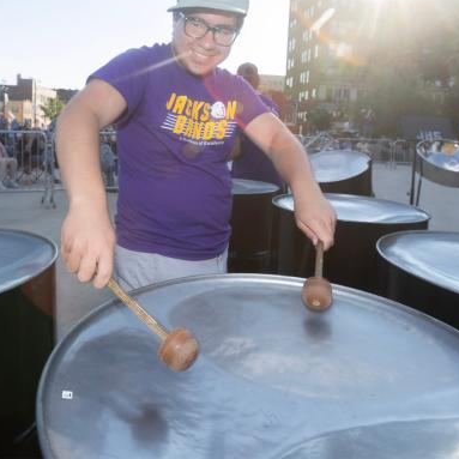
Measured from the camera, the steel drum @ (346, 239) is 239 cm away.
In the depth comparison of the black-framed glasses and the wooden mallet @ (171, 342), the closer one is the wooden mallet.
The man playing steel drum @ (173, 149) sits 167 cm from the camera.
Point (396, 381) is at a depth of 124 cm.
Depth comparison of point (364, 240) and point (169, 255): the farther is point (364, 240).
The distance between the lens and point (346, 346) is 132 cm.
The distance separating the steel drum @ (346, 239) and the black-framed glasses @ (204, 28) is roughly 114 cm.
